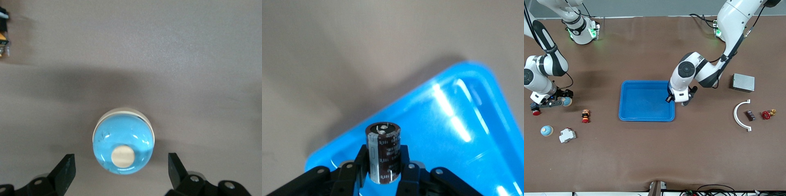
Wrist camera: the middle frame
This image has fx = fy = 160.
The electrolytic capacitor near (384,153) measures 2.6 cm across.
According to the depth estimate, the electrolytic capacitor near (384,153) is 12.2 cm from the camera.
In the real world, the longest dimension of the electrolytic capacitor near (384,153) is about 5.1 cm.
